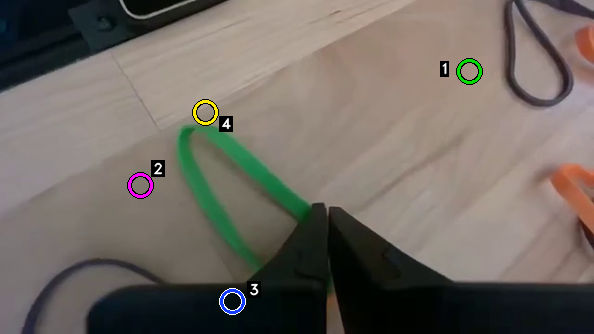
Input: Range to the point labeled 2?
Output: 10.1 centimeters.
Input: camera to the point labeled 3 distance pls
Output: 3.5 centimeters.
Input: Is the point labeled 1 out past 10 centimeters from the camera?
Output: Yes.
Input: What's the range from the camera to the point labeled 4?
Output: 11.2 centimeters.
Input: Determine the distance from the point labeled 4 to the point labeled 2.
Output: 3.4 centimeters.
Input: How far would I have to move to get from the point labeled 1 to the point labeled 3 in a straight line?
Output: 14.6 centimeters.
